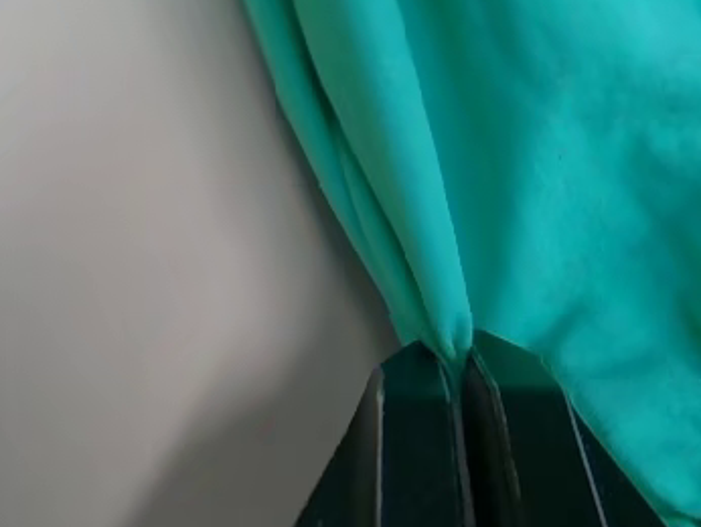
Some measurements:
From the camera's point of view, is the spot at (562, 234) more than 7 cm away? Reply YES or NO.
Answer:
YES
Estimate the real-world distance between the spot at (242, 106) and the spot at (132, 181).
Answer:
1.7 cm
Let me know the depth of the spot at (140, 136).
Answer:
10.2 cm
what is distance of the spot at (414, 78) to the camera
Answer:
9.3 cm
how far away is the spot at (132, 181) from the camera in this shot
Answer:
10.0 cm
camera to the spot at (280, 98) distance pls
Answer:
10.2 cm
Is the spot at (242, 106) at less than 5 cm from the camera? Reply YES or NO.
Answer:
NO
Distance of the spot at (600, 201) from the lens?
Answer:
10.1 cm
